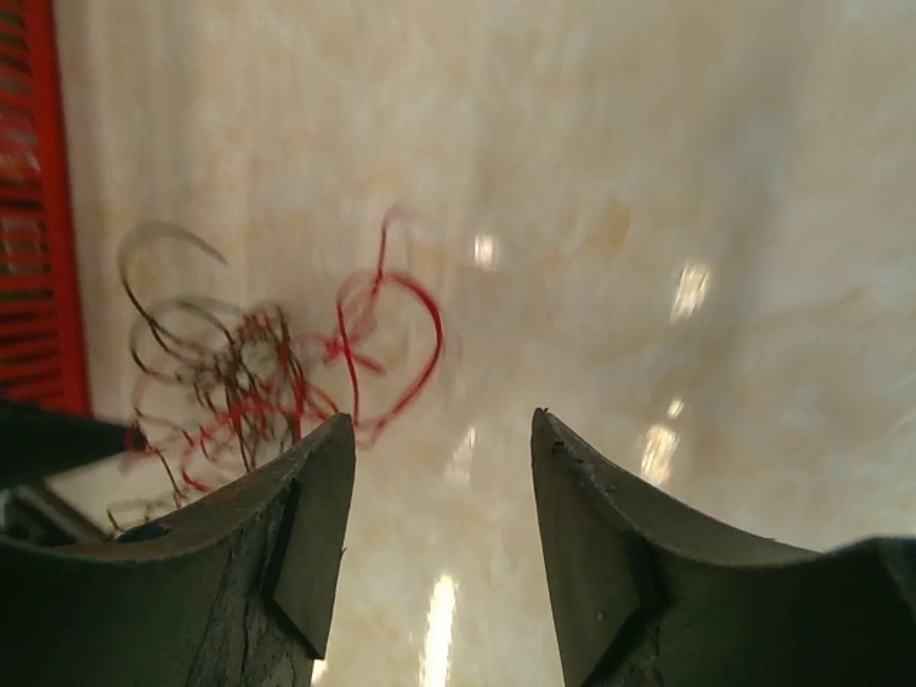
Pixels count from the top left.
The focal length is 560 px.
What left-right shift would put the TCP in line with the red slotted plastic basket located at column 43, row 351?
left: 0.287 metres
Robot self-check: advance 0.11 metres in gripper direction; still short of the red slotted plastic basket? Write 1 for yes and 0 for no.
1
